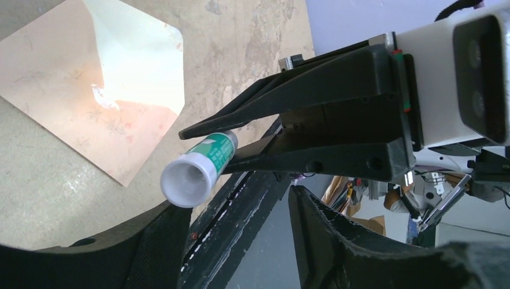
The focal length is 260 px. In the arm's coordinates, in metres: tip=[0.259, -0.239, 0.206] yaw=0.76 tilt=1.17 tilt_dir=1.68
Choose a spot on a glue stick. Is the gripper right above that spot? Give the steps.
Glue stick: pixel (190, 174)
Going straight down, the gripper lands at: (91, 166)
Gap right in the picture ≈ -0.047 m (as if seen from straight overhead; perspective puts the point's pixel right of the landing spot)
Gap up in the picture ≈ 0.014 m (as if seen from straight overhead; perspective puts the point's pixel below the landing spot)
Picture right, in the arm's axes = (cos(yaw), sin(yaw)) = (cos(0.76), sin(0.76)) = (0.725, 0.689)
Picture up, in the arm's axes = (-sin(yaw), cos(yaw)) = (-0.689, 0.725)
Move = gap right · picture right + gap up · picture up = -0.047 · (0.725, 0.689) + 0.014 · (-0.689, 0.725) = (-0.044, -0.022) m
Target = tip + move = (0.259, -0.239) + (-0.044, -0.022) = (0.215, -0.261) m
Distance to move = √((-0.044)² + (-0.022)²) = 0.049 m
Lined up (within 0.02 m)? 0.049 ≥ 0.02, so no
